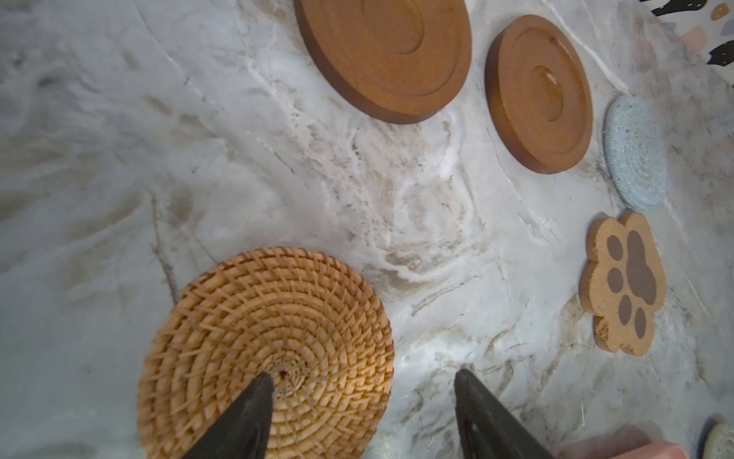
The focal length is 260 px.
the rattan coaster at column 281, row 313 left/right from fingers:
Left: 3.6 centimetres
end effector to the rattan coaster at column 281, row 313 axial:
2.5 centimetres
